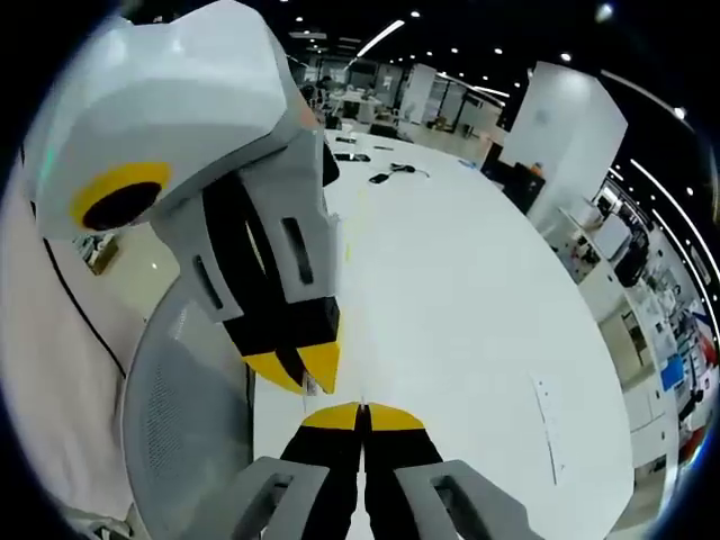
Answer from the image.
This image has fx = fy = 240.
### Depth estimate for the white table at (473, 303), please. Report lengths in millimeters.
536 millimeters

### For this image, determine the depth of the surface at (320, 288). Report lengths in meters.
0.099 meters

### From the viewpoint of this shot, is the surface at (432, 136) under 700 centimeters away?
yes

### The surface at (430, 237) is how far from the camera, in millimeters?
673 millimeters

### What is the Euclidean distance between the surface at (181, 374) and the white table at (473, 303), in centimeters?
59.8 centimeters

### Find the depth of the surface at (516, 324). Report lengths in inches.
20.5 inches

